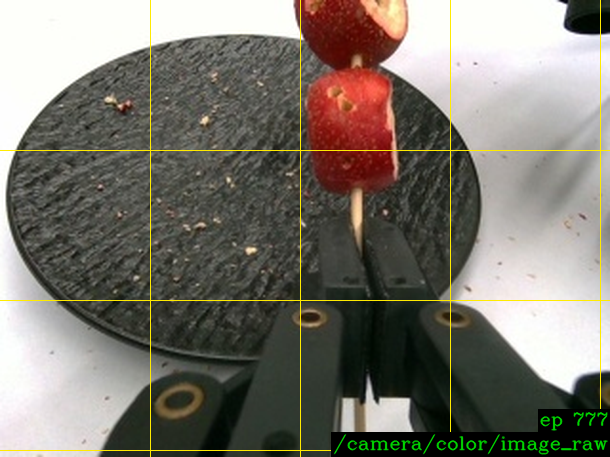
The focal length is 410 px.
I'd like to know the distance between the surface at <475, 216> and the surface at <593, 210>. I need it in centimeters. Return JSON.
{"estimate_cm": 9.4}
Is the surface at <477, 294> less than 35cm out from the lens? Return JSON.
{"estimate": true}
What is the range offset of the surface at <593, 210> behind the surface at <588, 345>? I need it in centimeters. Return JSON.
{"estimate_cm": 5.3}
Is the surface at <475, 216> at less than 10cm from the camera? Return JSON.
{"estimate": false}
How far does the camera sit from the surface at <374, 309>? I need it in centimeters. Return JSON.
{"estimate_cm": 8.2}
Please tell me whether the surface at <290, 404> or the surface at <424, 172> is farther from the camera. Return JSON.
{"estimate": "surface at <424, 172>"}
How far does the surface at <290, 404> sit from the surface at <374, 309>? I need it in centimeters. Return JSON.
{"estimate_cm": 3.3}
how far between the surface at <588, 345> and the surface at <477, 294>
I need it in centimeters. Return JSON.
{"estimate_cm": 4.9}
